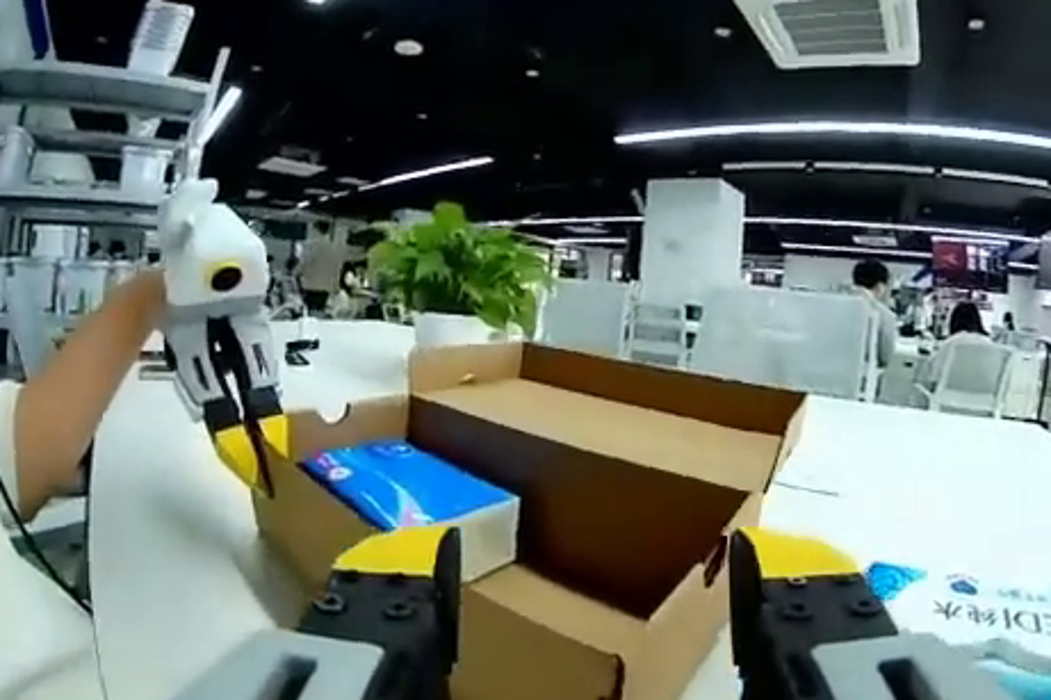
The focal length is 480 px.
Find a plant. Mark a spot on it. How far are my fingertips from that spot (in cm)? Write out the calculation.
Where the fingertips would meet: pixel (618, 512), depth ~ 12.8 cm
Plant: pixel (445, 263), depth ~ 83.3 cm
Ahead = object depth - fingertip depth = 83.3 - 12.8 = 70.5 cm
Right of the fingertips ~ -24.8 cm
Down from the fingertips ~ -15.1 cm
Straight-line distance = sqrt(ahead**2 + right**2 + down**2) = sqrt(70.5**2 + (-24.8)**2 + (-15.1)**2) = 76.2 cm
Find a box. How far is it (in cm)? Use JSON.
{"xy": [634, 466], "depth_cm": 27.0}
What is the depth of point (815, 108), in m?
3.150
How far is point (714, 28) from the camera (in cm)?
246.0
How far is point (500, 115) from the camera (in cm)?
414.9
